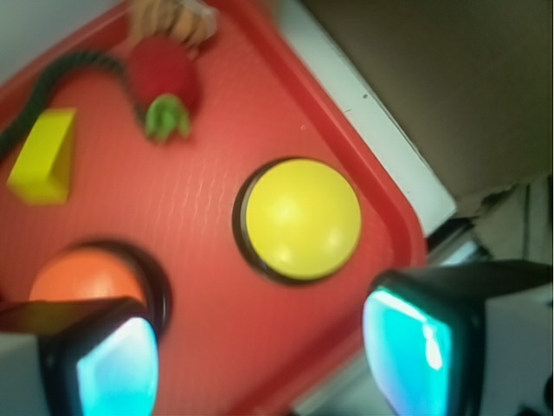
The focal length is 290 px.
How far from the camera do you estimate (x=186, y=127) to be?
0.187 meters

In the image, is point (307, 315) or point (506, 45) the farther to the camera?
point (307, 315)

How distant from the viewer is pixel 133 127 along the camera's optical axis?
20.8 centimetres

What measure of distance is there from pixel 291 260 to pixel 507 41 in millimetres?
164

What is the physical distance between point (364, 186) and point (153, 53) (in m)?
0.167

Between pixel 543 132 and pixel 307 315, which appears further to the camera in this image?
pixel 307 315

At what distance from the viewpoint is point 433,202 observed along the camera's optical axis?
0.220 metres

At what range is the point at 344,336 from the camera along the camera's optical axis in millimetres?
190

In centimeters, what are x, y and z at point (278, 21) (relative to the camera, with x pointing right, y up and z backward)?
(1.3, 15.7, -22.8)

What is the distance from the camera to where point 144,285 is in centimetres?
16.7

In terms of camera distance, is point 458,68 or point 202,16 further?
point 202,16

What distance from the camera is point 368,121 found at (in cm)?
22.4

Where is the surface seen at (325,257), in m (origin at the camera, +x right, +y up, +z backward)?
(0.037, -0.027, -0.167)

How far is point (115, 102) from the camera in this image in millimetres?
210

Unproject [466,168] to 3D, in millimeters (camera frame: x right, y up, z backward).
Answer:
(146, 31, -198)

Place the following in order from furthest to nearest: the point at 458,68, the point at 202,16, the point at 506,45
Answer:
the point at 202,16, the point at 458,68, the point at 506,45

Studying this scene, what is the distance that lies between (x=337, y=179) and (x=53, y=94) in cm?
22.2

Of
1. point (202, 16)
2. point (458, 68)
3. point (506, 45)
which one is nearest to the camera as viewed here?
point (506, 45)

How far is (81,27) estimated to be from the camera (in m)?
0.205

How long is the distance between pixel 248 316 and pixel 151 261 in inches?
3.03

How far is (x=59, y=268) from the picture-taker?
0.512ft

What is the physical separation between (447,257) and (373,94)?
0.138 meters

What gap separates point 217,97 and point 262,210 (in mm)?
104
